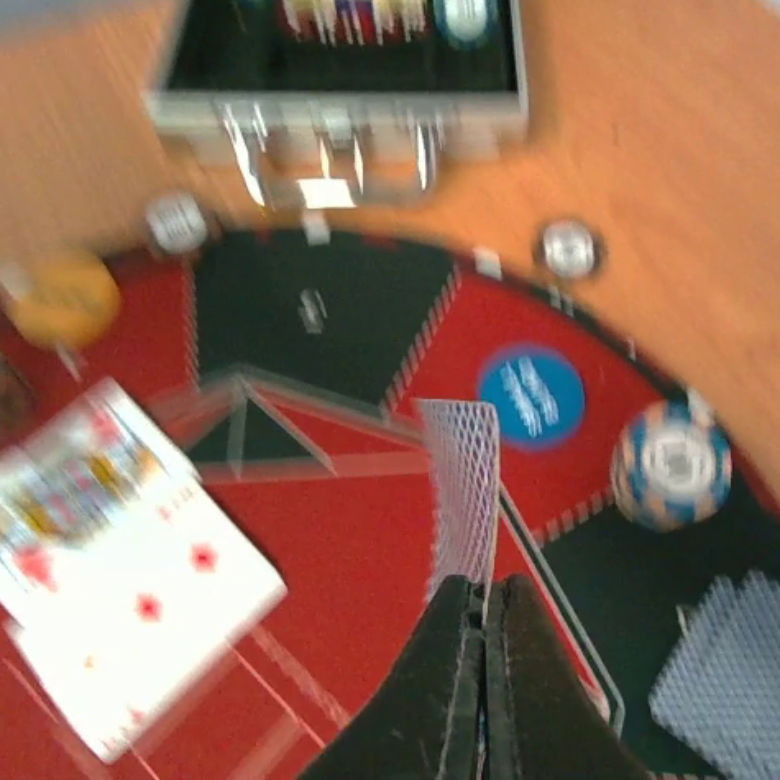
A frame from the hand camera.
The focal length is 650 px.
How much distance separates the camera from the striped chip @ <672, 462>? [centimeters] 23.9 cm
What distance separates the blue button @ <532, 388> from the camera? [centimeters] 29.8 cm
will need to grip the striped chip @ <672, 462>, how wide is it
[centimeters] 5.0 cm
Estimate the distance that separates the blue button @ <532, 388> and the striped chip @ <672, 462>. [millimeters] 81 mm
